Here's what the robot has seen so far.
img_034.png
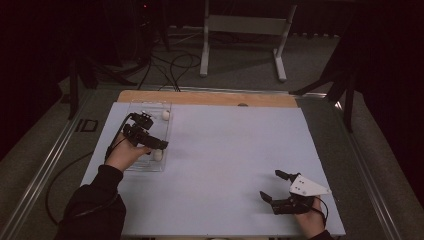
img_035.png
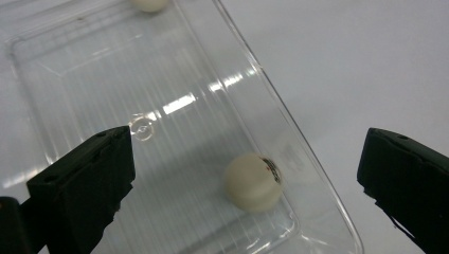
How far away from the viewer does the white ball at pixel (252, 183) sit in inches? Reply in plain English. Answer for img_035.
6.4 inches from the camera.
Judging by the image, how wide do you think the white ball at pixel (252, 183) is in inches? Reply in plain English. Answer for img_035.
About 1.6 inches, judging by the image.
